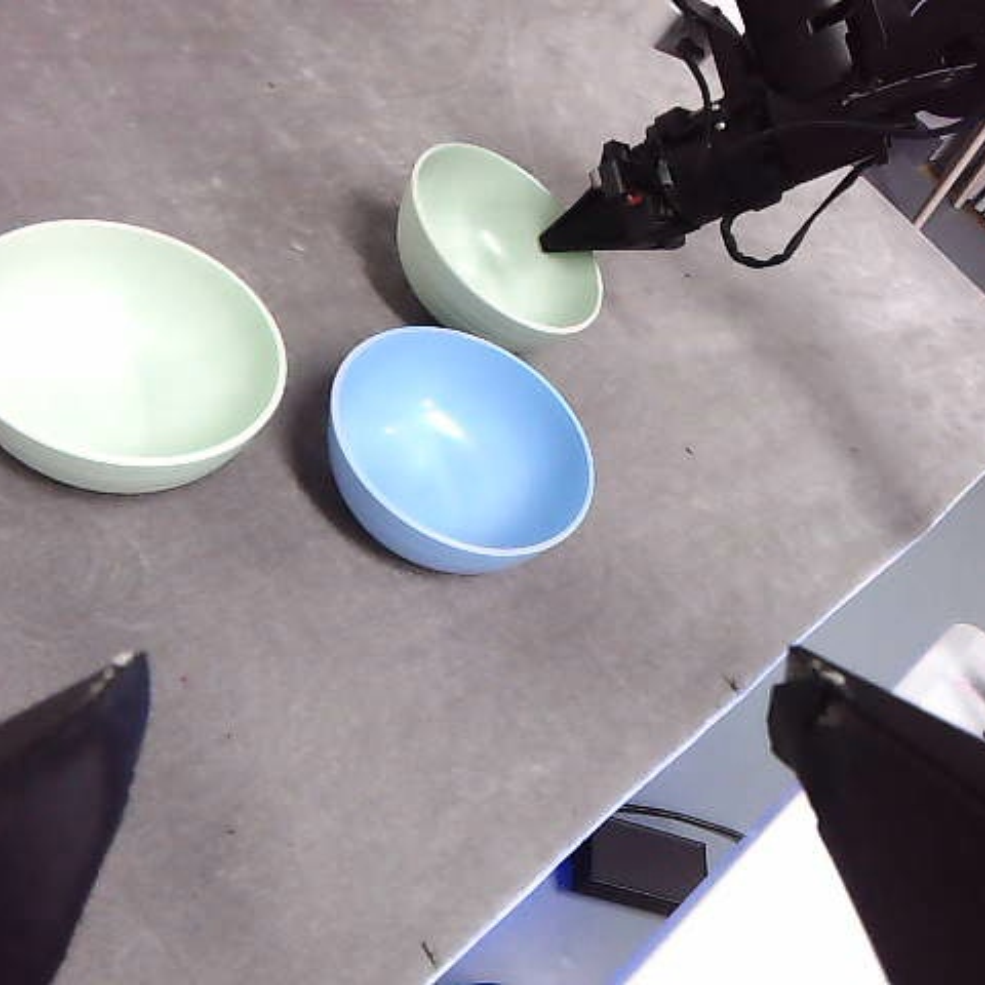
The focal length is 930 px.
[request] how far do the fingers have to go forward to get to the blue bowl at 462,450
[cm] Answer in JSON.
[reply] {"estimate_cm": 36.1}
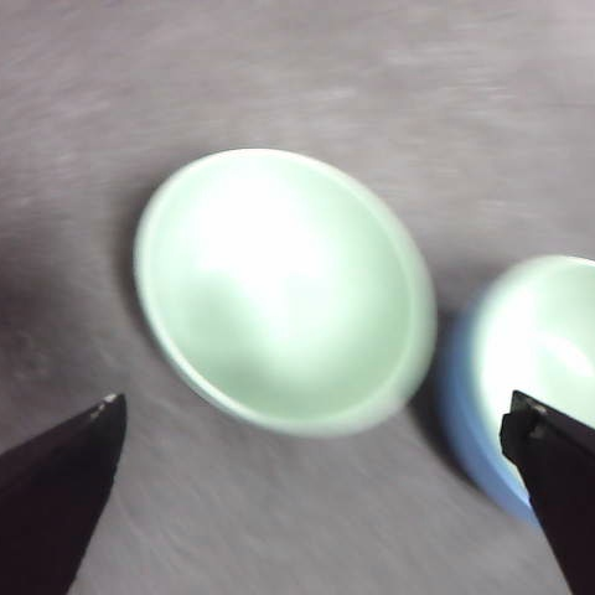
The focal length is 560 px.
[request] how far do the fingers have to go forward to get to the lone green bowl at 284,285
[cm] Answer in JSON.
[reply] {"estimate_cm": 17.8}
